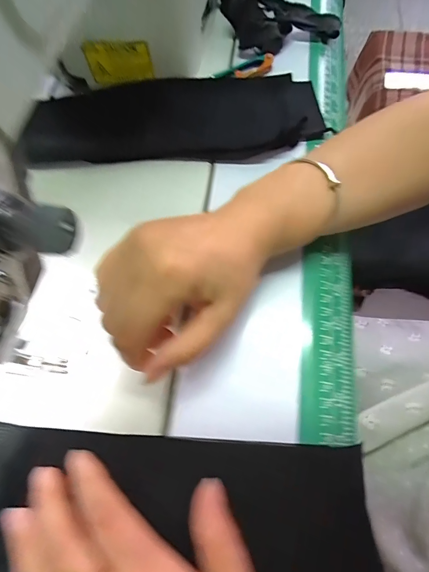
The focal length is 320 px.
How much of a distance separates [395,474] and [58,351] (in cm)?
34.1

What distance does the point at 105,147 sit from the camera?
285 millimetres

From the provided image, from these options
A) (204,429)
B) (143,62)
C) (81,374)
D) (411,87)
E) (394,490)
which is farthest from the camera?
(411,87)

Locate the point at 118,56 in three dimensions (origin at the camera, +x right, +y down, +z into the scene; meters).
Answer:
(-0.084, -0.203, 0.285)

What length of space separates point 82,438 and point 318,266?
0.637 ft

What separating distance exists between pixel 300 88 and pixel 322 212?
0.169m

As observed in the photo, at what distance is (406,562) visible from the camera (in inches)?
11.03

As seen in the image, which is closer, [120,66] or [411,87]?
[120,66]

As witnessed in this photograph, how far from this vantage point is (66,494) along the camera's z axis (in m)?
0.179

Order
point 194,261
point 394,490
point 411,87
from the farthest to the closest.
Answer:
1. point 411,87
2. point 394,490
3. point 194,261

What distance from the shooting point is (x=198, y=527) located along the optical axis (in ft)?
0.549

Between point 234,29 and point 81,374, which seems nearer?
point 81,374

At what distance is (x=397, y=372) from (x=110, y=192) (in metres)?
0.347

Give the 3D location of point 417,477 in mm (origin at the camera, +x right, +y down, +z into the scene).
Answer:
(200, 189, 319)

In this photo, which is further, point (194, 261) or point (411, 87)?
point (411, 87)

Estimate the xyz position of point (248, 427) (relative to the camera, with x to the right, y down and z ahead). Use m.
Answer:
(0.021, 0.086, 0.198)

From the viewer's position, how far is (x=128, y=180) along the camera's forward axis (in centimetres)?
28.6

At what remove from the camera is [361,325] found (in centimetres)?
39.8

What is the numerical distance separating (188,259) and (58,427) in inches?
5.53

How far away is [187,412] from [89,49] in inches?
12.30

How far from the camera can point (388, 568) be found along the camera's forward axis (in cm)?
28.1

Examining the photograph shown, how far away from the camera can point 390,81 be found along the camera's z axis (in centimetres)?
67.7

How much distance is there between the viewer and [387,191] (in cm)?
21.9
